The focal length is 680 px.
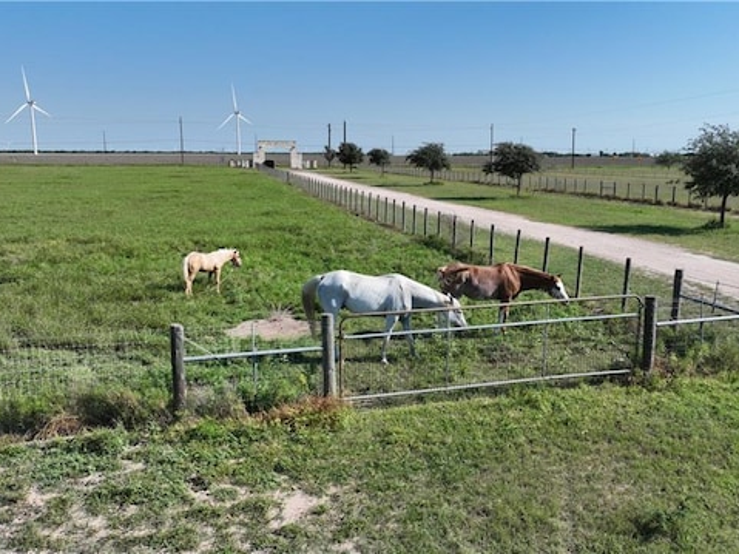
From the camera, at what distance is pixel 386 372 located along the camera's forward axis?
883cm

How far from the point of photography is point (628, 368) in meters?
8.69

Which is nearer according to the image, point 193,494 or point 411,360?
point 193,494

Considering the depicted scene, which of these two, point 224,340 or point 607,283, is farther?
point 607,283

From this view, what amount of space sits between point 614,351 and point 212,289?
322 inches

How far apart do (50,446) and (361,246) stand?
13854mm

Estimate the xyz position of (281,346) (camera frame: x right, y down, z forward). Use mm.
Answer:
(-1283, 1018, 10107)

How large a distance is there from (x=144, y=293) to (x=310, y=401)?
23.8 feet

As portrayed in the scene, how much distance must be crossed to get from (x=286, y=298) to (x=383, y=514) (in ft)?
27.0

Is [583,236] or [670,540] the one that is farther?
[583,236]

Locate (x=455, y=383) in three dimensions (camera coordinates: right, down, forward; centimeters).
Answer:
(108, 132, 844)

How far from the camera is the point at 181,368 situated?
23.2 feet

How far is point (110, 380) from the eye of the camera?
27.2 feet

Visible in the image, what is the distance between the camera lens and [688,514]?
5.40m

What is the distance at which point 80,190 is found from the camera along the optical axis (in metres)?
48.0

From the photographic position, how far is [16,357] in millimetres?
9503

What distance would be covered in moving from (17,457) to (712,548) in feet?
19.5

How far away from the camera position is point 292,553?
4.98 meters

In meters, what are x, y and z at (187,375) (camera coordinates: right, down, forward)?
(-2.21, 1.20, 8.47)

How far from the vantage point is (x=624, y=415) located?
7.35 meters

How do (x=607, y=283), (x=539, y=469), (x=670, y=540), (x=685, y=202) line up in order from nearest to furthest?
(x=670, y=540) → (x=539, y=469) → (x=607, y=283) → (x=685, y=202)

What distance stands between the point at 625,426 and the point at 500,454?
5.15 ft

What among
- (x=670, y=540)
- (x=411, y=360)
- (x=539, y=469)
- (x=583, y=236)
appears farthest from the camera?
(x=583, y=236)
